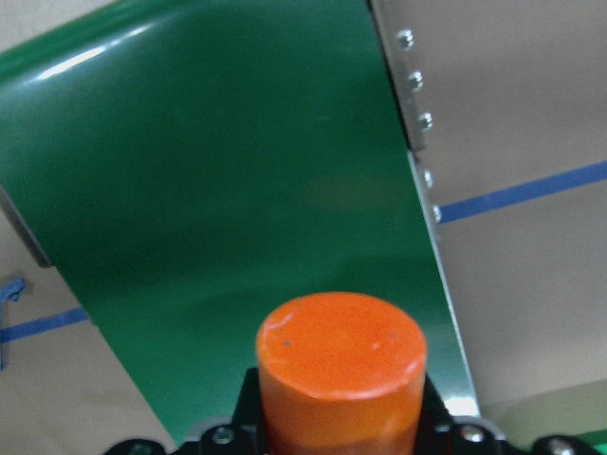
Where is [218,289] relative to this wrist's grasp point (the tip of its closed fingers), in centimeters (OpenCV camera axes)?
(-4.8, -3.3, 1.8)

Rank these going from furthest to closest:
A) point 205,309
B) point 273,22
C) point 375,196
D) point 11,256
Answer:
point 11,256 > point 205,309 > point 375,196 > point 273,22

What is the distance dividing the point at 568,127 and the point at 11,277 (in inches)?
12.94

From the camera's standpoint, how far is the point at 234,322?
0.186 meters

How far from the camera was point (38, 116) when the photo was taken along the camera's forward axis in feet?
0.495

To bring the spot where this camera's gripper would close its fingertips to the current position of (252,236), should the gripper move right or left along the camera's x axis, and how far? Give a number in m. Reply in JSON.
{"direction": "left", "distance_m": 0.033}

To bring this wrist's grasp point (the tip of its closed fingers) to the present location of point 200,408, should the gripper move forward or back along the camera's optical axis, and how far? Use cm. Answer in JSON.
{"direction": "forward", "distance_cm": 4.8}

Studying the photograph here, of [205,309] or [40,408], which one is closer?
[205,309]

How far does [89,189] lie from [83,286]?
45mm

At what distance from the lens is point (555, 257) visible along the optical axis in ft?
0.793

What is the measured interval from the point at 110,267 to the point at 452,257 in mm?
175

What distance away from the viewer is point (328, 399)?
4.33 inches

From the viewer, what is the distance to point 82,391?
0.314 m

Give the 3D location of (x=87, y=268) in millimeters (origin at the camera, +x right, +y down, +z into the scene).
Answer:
(-89, 17, 177)

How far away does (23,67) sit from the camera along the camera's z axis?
145 millimetres

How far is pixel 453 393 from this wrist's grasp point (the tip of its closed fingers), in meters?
0.068

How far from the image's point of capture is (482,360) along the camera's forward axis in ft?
0.905

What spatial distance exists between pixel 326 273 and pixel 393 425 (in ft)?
0.224

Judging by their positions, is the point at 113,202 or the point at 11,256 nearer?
the point at 113,202

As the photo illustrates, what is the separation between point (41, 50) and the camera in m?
0.144

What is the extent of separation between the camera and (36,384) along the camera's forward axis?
0.314 m

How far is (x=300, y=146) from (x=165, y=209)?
0.185 ft

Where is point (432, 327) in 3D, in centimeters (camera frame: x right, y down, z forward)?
(5.1, 4.2, 18.1)

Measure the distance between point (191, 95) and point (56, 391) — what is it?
0.275 m

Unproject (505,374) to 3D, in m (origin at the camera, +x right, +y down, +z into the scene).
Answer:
(0.126, 0.094, 0.279)

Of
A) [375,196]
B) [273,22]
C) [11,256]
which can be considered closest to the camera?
[273,22]

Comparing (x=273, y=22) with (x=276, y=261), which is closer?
(x=273, y=22)
